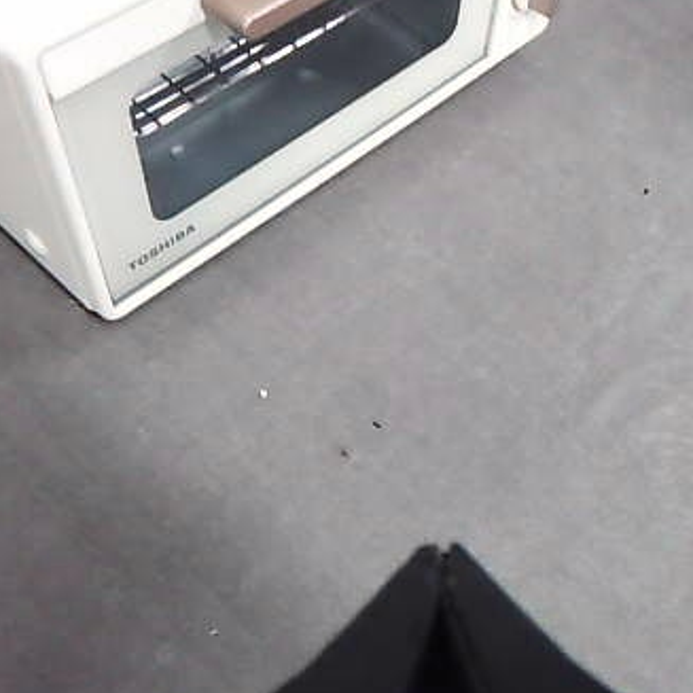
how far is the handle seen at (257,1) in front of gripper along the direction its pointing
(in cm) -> 31.7 cm in the pointing direction.
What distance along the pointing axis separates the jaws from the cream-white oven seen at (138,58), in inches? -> About 12.0 in along the axis.
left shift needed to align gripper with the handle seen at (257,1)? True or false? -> True.
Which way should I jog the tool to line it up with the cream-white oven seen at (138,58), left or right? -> Left, judging by the image.
